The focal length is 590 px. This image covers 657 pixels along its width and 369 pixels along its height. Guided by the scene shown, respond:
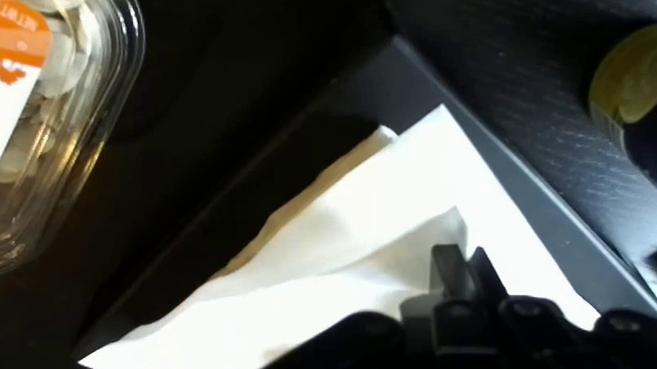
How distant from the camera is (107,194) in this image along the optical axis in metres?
0.301

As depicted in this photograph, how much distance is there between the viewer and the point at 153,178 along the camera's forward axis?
0.297m

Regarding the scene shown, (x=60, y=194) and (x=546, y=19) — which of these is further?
(x=546, y=19)

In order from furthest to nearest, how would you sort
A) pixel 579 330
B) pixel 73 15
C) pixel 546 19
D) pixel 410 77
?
pixel 546 19
pixel 410 77
pixel 73 15
pixel 579 330

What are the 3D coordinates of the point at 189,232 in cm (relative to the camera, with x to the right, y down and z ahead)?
(-6.4, 2.3, 27.7)

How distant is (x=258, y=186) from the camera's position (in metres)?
0.264

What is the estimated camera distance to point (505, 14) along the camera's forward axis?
258mm

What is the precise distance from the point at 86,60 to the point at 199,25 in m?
0.065

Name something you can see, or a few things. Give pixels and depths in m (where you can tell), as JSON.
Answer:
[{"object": "top paper towel", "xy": [286, 311]}, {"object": "dark tray", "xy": [521, 165], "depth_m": 0.253}]

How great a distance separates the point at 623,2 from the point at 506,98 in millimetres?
62

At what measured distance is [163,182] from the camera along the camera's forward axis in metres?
0.298

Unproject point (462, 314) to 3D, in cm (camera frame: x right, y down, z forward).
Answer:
(2.8, 2.8, 12.3)

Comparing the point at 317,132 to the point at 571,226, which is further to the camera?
the point at 571,226

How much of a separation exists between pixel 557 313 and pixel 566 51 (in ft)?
0.579

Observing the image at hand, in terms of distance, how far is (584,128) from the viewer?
11.24 inches

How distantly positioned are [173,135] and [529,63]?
0.552 feet

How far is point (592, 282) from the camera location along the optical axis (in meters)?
0.287

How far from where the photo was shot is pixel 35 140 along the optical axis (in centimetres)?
21.5
